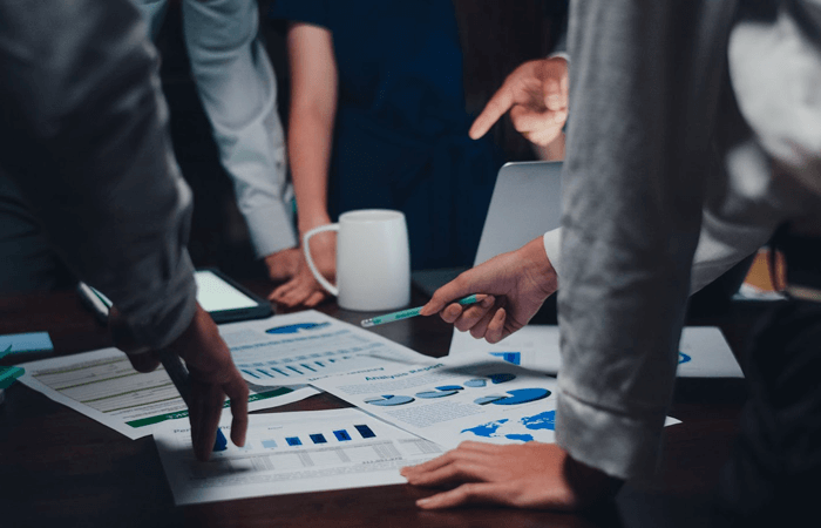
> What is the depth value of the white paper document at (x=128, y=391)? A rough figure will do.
106 centimetres
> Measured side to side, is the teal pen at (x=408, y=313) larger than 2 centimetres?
No
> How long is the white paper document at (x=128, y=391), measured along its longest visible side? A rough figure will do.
27 centimetres
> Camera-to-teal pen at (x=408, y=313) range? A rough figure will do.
114 centimetres
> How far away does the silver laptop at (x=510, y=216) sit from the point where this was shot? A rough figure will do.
120 centimetres
